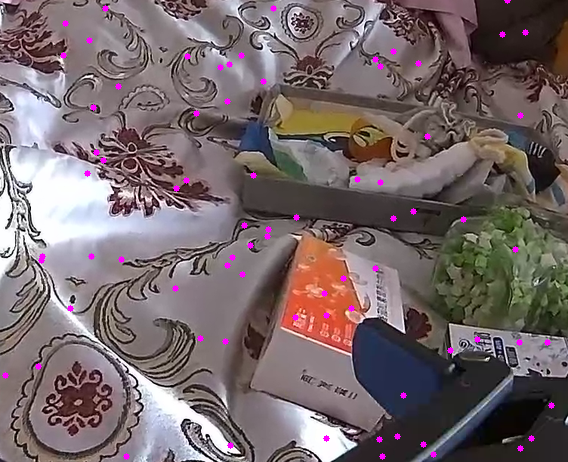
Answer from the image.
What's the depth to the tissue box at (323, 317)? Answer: 0.325 m
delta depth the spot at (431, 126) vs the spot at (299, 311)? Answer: 0.218 m
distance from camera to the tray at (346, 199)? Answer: 0.510 m
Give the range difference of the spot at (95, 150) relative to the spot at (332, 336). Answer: 0.212 m
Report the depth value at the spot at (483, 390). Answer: 0.089 m
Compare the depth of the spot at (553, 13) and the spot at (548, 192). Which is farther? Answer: The spot at (553, 13)
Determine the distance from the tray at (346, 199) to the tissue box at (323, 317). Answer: 0.203 m
